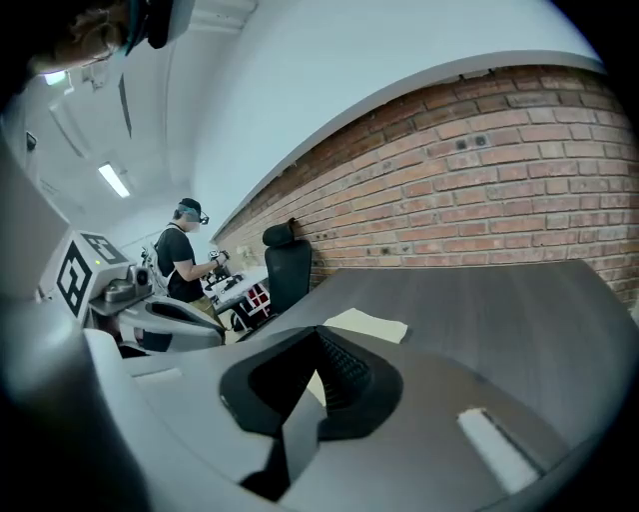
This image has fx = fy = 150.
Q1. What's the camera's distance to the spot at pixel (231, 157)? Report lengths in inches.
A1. 40.2 in.

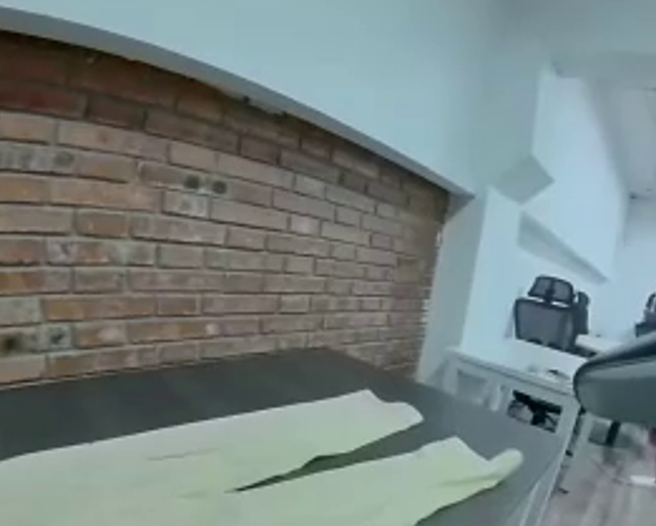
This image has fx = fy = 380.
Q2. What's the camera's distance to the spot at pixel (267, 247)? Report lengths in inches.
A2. 43.0 in.

